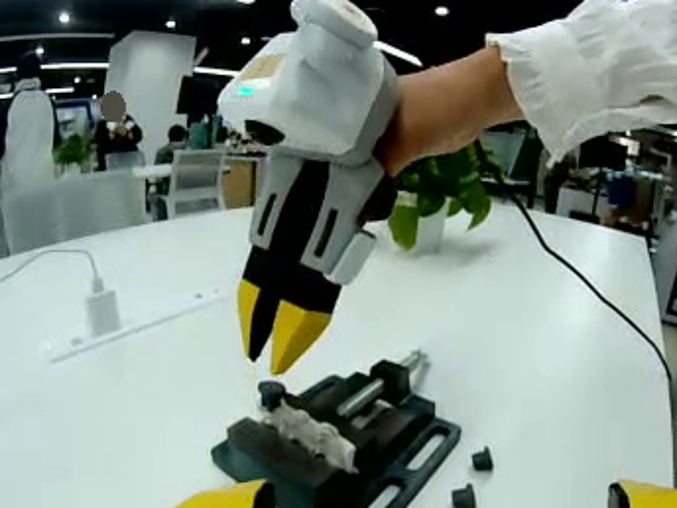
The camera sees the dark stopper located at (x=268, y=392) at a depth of twenty-five centimetres.
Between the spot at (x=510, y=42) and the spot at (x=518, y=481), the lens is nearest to the spot at (x=510, y=42).
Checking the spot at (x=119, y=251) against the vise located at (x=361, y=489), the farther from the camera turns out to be the spot at (x=119, y=251).
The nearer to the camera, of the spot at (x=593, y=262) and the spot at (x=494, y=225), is the spot at (x=593, y=262).
